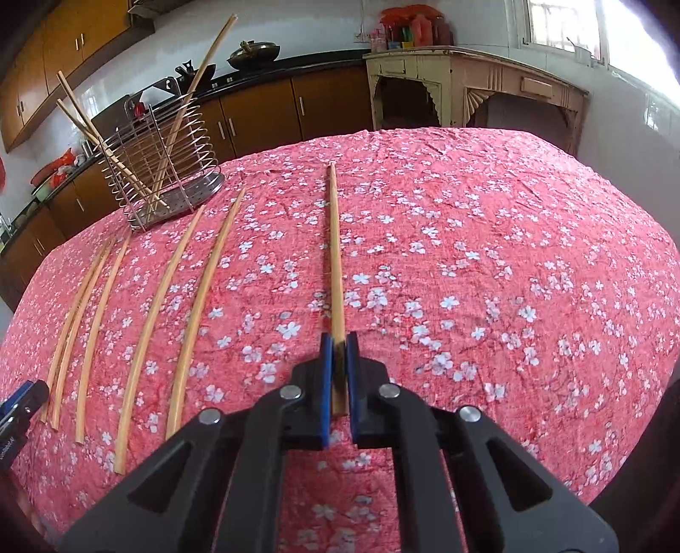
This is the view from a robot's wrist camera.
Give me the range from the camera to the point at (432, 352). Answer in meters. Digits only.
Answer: 0.122
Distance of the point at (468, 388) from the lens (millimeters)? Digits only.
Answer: 106
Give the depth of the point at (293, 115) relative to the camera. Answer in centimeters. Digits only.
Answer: 116.4
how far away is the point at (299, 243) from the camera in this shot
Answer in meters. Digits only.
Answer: 0.193
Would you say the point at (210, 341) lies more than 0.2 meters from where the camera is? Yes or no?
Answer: No
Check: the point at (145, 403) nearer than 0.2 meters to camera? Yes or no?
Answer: Yes
